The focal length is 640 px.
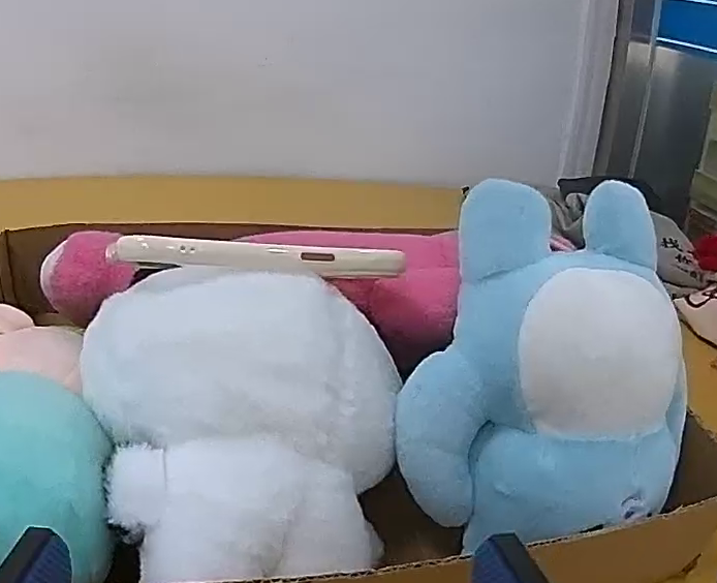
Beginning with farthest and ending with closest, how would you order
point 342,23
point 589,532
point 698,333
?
1. point 342,23
2. point 698,333
3. point 589,532

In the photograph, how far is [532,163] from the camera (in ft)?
3.36

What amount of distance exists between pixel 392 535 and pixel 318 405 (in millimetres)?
126

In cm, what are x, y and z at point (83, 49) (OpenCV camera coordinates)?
(-40.0, -37.8, 85.2)

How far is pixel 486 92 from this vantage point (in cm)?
96.3

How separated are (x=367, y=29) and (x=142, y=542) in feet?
2.75

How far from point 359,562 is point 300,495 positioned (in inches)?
1.59

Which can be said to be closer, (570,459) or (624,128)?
(570,459)

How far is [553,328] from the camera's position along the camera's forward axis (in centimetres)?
27.0

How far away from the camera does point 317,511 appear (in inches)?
9.54

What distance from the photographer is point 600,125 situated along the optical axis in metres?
1.03

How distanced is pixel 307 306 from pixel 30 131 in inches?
32.72

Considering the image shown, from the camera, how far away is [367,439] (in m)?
0.27

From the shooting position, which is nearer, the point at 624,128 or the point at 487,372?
the point at 487,372

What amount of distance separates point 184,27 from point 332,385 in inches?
30.48

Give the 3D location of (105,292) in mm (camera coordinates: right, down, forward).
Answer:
(-146, -1, 350)

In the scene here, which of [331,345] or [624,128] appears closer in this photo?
[331,345]

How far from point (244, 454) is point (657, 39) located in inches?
42.34

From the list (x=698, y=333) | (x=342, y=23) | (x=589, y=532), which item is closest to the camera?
(x=589, y=532)

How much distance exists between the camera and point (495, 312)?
11.05 inches

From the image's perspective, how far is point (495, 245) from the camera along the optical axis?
286 mm

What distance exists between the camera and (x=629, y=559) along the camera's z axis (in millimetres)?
274

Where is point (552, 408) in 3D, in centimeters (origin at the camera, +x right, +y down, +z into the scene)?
(8.7, 5.0, 27.2)
